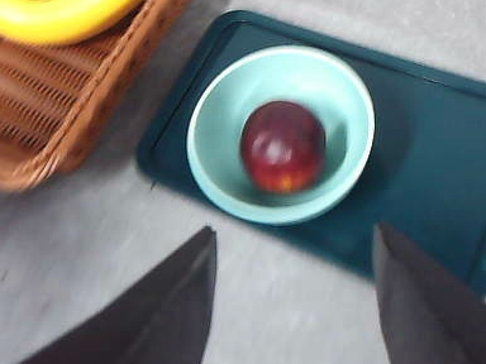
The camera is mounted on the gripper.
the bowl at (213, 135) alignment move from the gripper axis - Left: 5.4 centimeters, down: 8.6 centimeters.
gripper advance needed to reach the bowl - 24.9 centimeters.
